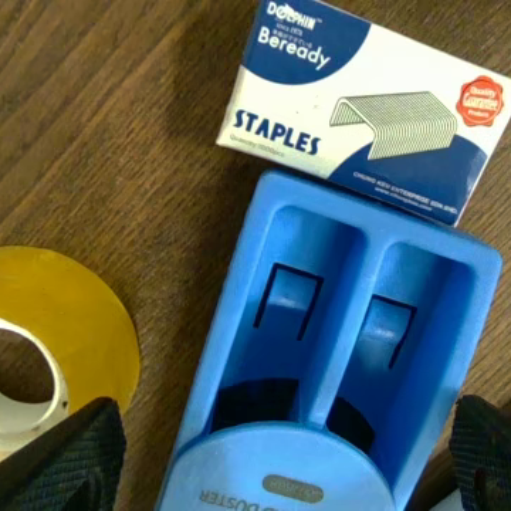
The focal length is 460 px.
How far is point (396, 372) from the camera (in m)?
0.103
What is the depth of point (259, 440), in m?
0.092
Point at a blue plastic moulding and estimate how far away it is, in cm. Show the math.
Pixel: (359, 286)
Edge pixels: (209, 337), (448, 414)
Span in the image = √((448 − 209)² + (414 − 337)²) = 251 px
Real span ≈ 5.2 cm
Depth = focal length × real span ÷ span in the image = 460 × 5.2 ÷ 251 = 9.5 cm
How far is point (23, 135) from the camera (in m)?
0.103
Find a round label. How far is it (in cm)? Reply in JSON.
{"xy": [480, 105], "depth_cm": 8.7}
